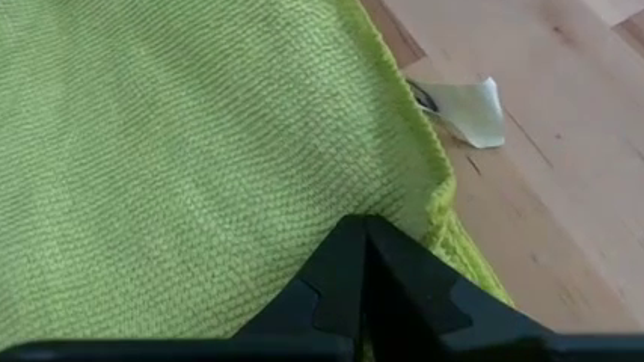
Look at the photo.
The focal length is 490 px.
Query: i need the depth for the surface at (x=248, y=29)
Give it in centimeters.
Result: 13.0cm
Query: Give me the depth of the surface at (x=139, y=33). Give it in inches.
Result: 5.5in
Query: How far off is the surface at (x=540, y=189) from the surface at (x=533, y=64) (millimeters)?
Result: 35mm
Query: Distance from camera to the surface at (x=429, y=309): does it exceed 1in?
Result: Yep
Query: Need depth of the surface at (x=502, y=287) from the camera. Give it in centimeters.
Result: 10.7cm
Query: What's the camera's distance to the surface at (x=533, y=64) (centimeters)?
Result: 12.6cm
